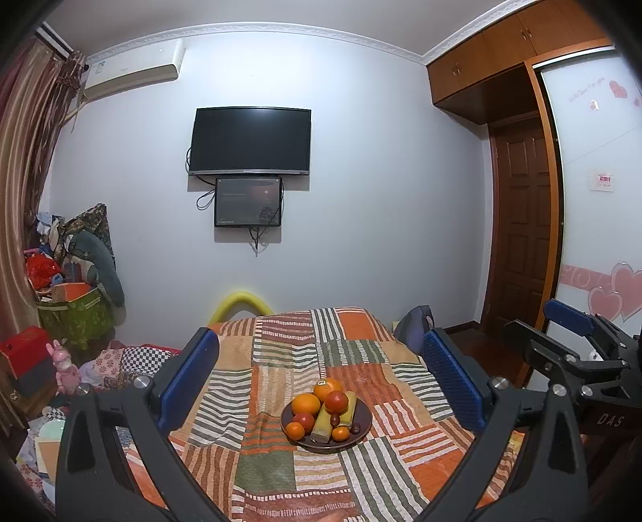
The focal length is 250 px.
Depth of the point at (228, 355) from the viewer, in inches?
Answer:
25.7in
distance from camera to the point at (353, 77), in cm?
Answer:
143.7cm
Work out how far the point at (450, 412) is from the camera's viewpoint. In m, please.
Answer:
0.437m
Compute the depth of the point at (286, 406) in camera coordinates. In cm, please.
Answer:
48.8cm
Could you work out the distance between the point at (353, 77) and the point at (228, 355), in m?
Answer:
1.857m
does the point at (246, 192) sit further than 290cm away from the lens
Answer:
No
